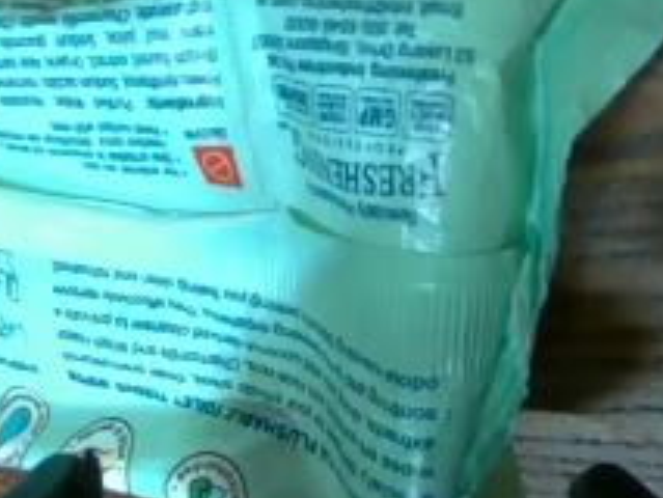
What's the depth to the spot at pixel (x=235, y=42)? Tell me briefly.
Somewhere near 3.9 in.
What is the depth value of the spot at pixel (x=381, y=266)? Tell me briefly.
Estimated at 3.9 in.
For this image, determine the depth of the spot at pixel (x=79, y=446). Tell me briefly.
5.4 in from the camera.
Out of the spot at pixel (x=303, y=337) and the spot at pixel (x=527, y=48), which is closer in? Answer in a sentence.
That would be the spot at pixel (x=527, y=48).
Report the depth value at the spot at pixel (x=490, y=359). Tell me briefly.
3.9 in.
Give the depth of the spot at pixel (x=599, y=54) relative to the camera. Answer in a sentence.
It's roughly 3.7 in from the lens.
